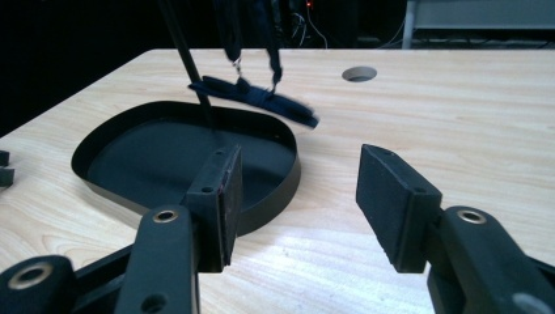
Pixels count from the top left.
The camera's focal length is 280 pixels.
Of the spot at 397,152 and the spot at 338,67, which has the smaller depth?

the spot at 397,152

Where in the image can you see the tray?

275,190

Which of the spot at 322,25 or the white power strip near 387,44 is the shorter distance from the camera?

not visible

I need the actual distance from the spot at 72,234 to the spot at 288,217, not the on-screen one.

22.2 cm

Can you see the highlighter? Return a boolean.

false

